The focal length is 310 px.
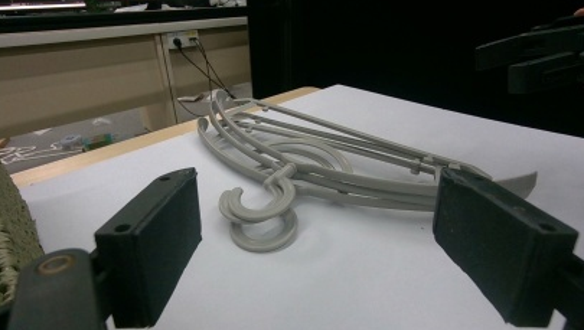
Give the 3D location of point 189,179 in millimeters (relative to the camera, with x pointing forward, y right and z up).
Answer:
(91, -30, -4)

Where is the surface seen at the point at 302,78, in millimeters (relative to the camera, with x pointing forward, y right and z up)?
(1420, 46, 394)

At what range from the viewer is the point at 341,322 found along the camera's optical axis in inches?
8.59

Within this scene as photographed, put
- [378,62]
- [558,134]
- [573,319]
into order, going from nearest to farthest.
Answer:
[573,319] → [558,134] → [378,62]

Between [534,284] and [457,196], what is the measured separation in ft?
0.089

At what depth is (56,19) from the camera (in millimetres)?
1200

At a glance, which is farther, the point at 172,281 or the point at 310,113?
the point at 310,113

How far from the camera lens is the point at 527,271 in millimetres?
65

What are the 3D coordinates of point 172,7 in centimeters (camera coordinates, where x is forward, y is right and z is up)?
(150.0, -57.9, 76.1)

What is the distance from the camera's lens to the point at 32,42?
118.4 cm

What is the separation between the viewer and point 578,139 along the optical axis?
458 millimetres

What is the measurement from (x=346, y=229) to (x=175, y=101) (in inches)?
61.46

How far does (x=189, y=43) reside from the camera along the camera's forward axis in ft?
4.954

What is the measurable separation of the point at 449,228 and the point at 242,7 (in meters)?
1.733

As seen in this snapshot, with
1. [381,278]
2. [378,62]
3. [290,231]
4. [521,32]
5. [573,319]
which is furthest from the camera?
[378,62]

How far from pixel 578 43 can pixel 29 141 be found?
2.532 meters

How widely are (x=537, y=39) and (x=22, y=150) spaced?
2415 millimetres

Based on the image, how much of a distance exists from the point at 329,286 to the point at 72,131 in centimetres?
236.2

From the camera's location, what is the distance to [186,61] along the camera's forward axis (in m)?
1.569

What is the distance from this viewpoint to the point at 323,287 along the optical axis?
24.3 cm

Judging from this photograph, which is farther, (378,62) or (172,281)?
(378,62)

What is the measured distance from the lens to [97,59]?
136.2cm

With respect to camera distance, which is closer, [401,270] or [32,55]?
[401,270]
